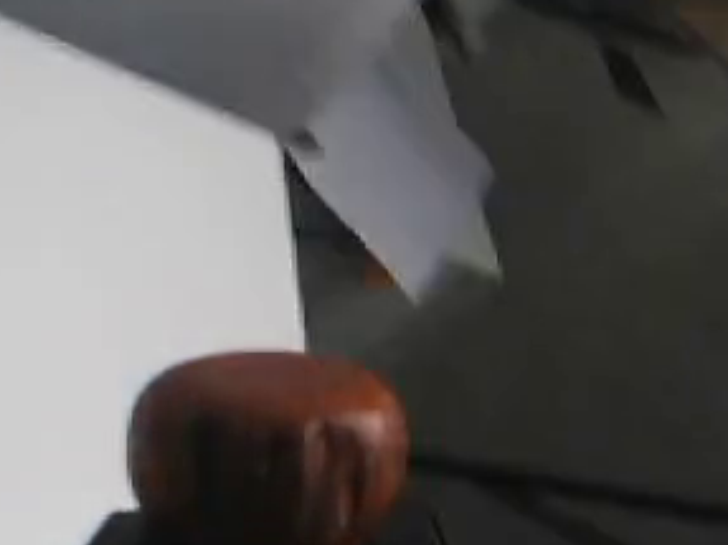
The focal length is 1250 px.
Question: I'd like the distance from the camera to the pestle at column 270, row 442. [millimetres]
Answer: 99 mm

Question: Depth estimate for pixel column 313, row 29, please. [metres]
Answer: 0.716 m

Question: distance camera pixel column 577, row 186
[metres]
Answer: 2.723 m

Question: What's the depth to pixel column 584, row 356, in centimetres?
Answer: 232.4 cm

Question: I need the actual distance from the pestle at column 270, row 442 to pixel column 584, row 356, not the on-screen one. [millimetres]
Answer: 2266 mm

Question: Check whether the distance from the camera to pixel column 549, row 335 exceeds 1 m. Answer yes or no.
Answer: Yes

